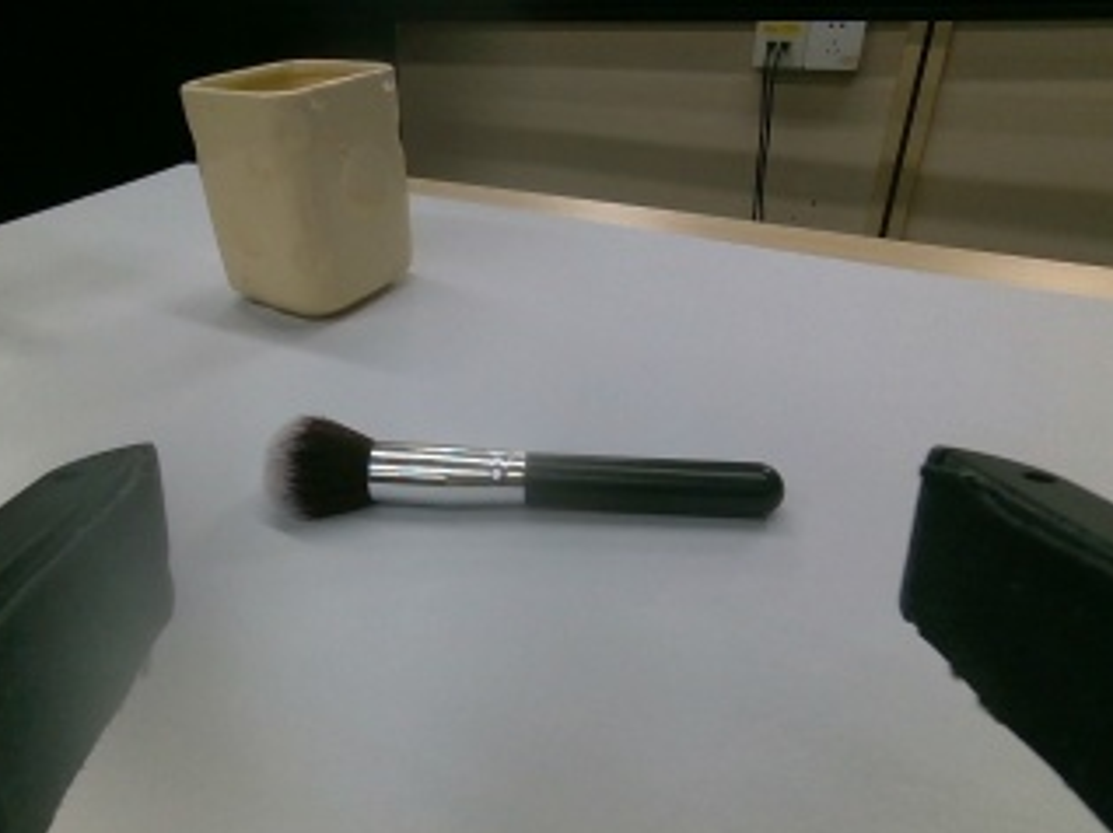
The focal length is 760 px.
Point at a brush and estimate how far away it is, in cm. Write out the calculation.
Location: (337, 470)
Endpoints: (271, 467), (768, 467)
Span in pixels = 768 - 271 = 497 px
True span ≈ 15.7 cm
Depth = focal length · true span / span in pixels = 760 · 15.7 / 497 = 24.0 cm
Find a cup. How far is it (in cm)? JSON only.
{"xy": [292, 120], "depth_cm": 32.5}
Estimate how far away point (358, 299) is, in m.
0.398
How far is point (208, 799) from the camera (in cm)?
17.3
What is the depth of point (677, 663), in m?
0.195
